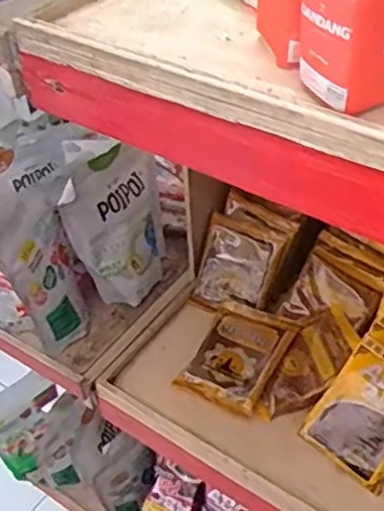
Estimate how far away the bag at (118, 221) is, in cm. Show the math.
Edge pixels: (99, 137), (121, 304)
Real size ≈ 19.8 cm
Size in pixels = √((121 - 99)² + (304 - 137)²) = 168 px
Focal length ≈ 660 px
Depth = focal length · real size / size in pixels = 660 · 19.8 / 168 = 77.8 cm
